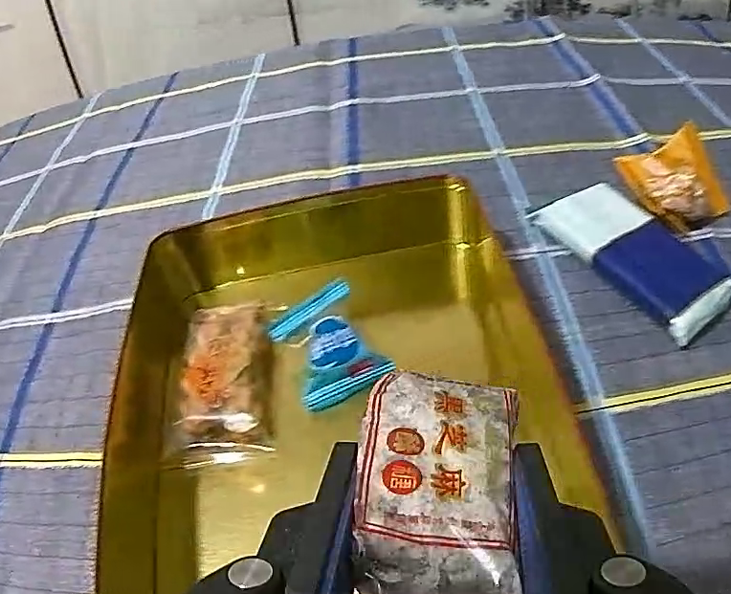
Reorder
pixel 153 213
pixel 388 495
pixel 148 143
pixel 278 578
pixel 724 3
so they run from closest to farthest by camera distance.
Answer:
pixel 278 578
pixel 388 495
pixel 153 213
pixel 148 143
pixel 724 3

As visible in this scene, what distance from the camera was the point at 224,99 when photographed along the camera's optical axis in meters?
0.548

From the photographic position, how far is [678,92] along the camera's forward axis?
0.449m

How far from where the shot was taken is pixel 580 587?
0.070 m

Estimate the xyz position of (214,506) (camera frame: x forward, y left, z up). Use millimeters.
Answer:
(241, 68, -90)

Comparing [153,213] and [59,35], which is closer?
[153,213]

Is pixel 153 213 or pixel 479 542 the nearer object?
pixel 479 542

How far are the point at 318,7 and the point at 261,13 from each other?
0.112m

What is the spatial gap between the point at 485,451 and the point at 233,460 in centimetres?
17.7

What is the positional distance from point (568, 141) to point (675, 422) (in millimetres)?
243

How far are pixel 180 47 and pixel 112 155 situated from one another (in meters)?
0.715

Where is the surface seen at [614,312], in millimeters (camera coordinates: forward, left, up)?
(285, -128, -8)

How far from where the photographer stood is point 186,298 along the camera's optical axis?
0.324 meters

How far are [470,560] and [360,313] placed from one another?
223 millimetres

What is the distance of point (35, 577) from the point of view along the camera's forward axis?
0.225m

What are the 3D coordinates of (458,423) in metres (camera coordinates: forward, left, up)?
(0.110, -0.018, -0.024)

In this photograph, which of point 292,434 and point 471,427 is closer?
point 471,427

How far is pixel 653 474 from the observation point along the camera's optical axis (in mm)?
218

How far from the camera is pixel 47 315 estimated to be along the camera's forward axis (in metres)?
0.356

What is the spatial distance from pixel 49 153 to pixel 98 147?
0.073 m

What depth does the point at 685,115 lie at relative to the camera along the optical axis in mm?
418

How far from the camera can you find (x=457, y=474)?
102mm

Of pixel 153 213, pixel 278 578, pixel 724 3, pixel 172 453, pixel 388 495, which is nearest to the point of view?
pixel 278 578
